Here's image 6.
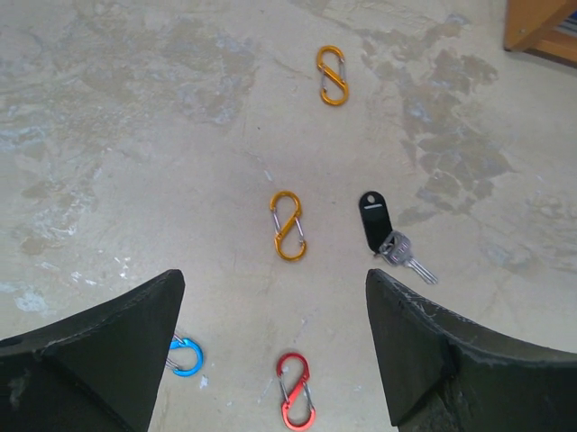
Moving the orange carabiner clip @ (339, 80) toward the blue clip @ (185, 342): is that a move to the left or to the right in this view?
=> Left
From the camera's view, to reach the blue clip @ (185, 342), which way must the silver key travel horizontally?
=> Left
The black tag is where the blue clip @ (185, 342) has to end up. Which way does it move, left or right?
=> Right
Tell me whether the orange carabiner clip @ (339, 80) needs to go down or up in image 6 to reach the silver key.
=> Down
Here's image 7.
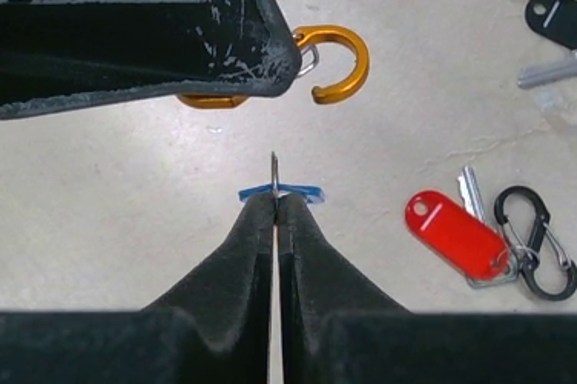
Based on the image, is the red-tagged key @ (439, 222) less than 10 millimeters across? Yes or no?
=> No
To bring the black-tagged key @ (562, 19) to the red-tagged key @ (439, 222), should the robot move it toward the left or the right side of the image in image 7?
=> Left
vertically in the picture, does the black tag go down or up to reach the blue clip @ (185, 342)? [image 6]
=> Down
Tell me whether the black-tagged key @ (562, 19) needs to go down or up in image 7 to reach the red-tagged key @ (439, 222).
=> Down
